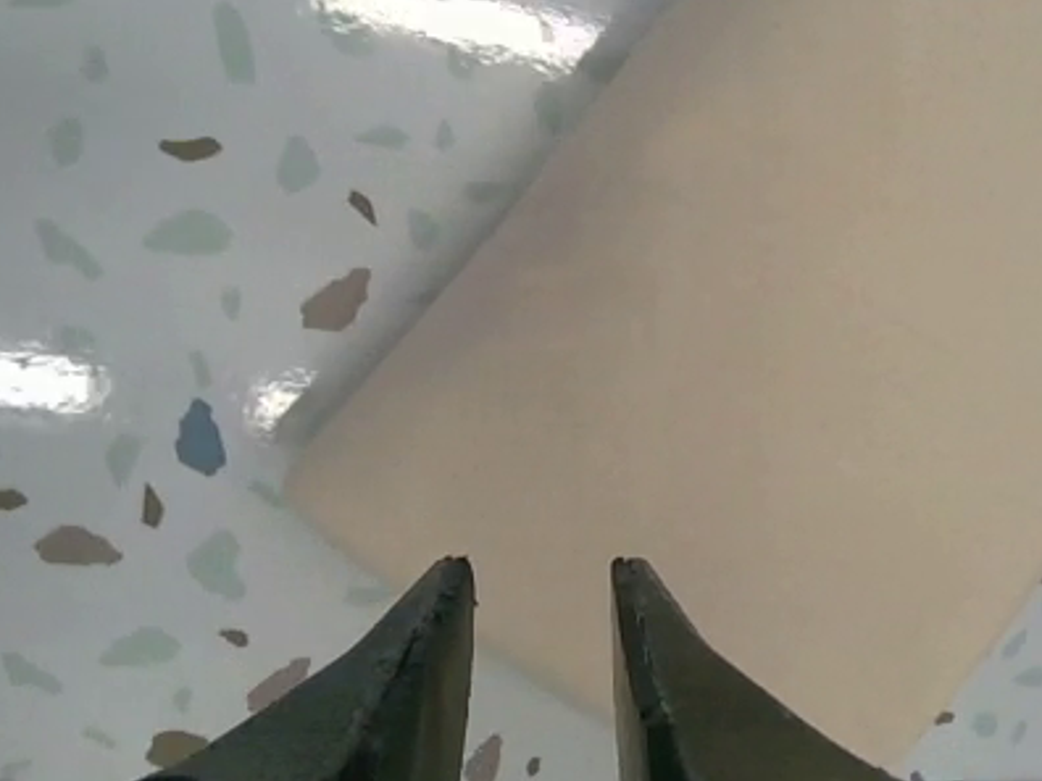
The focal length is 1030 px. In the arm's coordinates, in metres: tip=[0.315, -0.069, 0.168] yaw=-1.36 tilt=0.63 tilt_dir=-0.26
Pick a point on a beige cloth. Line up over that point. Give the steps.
Beige cloth: pixel (895, 274)
Going straight down, the gripper lands at: (398, 347)
Offset right in the picture ~ 0.132 m
Offset up in the picture ~ 0.019 m
Picture right, in the arm's axes = (cos(yaw), sin(yaw)) = (cos(-1.36), sin(-1.36)) = (0.209, -0.978)
Picture up, in the arm's axes = (-sin(yaw), cos(yaw)) = (0.978, 0.209)
Move = offset right * picture right + offset up * picture up = 0.132 * (0.209, -0.978) + 0.019 * (0.978, 0.209) = (0.046, -0.125) m
Target = tip + move = (0.315, -0.069) + (0.046, -0.125) = (0.361, -0.194) m
Distance to move = sqrt(0.046**2 + (-0.125)**2) = 0.133 m
Lined up before the move (within 0.02 m)? 0.133 >= 0.02, so no
